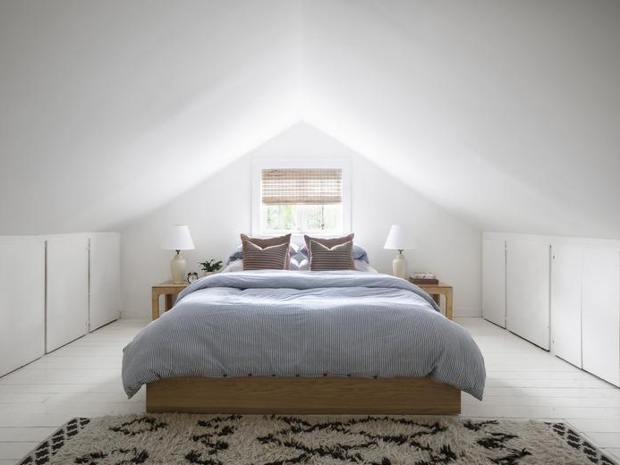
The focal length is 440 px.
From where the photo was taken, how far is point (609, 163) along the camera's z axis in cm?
203

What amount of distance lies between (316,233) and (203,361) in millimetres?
2959

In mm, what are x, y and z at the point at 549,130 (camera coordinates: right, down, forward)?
(1120, -479, 2091)

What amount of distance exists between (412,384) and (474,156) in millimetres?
1572

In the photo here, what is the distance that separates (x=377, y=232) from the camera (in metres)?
4.99

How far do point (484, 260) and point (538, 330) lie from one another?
125 cm

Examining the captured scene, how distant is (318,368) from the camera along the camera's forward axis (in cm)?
224

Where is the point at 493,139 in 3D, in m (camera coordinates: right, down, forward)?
(1.06, -0.54, 2.57)

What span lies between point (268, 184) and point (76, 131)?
9.75 feet

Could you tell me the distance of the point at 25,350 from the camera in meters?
3.13

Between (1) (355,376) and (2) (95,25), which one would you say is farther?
(1) (355,376)

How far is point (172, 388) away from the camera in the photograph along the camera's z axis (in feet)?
7.42

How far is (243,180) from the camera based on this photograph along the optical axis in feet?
16.4

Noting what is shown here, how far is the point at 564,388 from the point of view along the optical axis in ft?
9.14

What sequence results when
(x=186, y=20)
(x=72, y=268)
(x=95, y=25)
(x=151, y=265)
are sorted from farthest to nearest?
1. (x=151, y=265)
2. (x=72, y=268)
3. (x=186, y=20)
4. (x=95, y=25)

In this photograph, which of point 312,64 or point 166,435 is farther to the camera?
point 312,64

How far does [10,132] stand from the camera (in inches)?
73.2

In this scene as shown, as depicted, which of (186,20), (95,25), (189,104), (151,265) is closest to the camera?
(95,25)

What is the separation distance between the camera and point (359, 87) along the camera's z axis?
3.07 m

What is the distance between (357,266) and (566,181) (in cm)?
216

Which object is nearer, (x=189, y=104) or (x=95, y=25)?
(x=95, y=25)

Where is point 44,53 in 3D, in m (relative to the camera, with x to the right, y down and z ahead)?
(-0.96, -0.65, 1.57)

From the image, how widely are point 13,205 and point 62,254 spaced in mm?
1233
